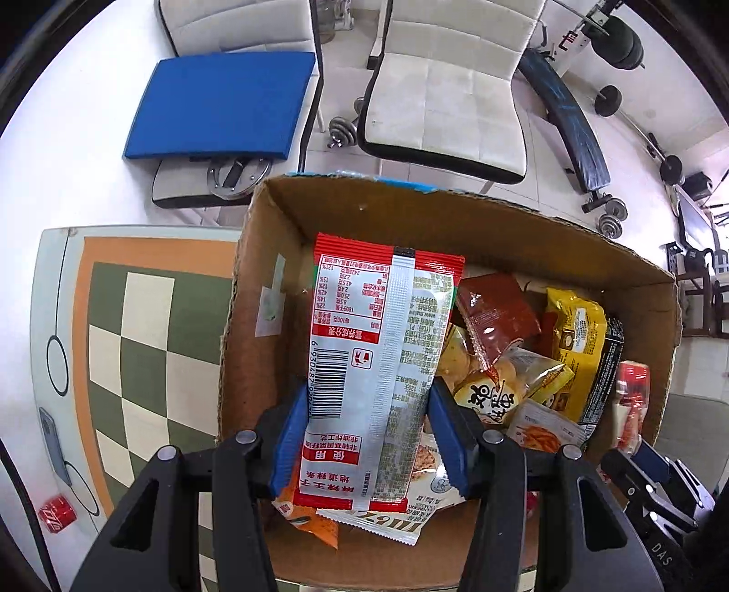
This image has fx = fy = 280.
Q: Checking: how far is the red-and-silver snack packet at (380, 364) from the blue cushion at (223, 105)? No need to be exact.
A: 63 centimetres or so.
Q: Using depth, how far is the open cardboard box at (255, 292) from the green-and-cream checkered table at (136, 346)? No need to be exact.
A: They're about 20 centimetres apart.
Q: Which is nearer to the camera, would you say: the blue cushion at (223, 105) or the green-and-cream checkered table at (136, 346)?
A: It looks like the green-and-cream checkered table is nearer.
